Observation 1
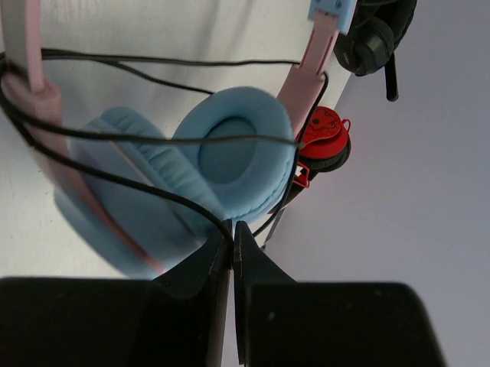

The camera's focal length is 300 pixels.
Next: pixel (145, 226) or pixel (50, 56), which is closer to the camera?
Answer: Pixel (145, 226)
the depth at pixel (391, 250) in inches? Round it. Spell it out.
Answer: Twenty-three inches
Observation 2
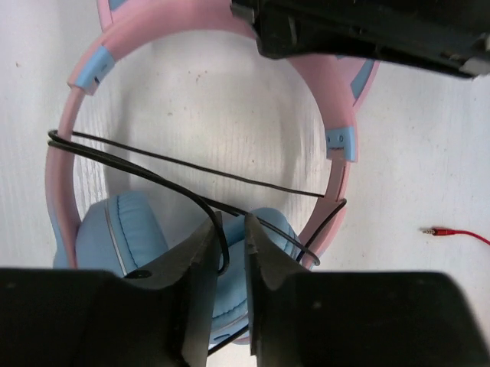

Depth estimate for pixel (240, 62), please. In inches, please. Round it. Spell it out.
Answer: Nine inches
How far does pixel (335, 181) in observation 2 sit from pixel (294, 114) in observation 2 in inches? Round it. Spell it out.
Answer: Three inches
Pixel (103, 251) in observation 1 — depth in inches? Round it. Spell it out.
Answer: Five inches
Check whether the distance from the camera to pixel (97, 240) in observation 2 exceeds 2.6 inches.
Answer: Yes
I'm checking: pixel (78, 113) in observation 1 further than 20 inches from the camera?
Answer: No
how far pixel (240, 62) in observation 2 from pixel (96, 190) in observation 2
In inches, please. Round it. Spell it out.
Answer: Six inches
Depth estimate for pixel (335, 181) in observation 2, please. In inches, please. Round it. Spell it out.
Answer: Eight inches
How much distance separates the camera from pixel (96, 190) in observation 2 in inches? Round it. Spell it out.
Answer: Nine inches
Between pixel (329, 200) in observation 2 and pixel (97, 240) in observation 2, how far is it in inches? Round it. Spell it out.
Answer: Six inches
